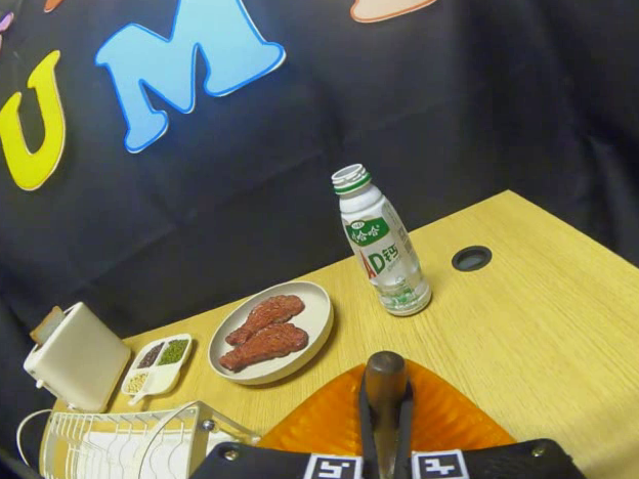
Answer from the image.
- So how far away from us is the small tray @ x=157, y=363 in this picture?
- ~20 inches
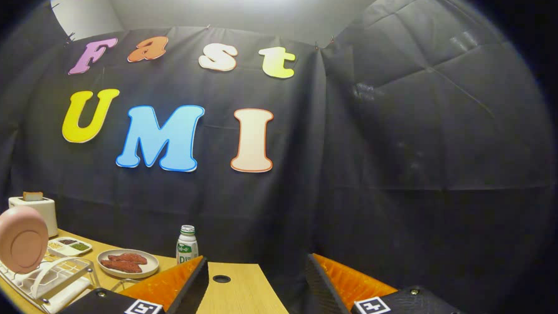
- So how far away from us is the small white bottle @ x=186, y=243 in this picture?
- ~17 inches
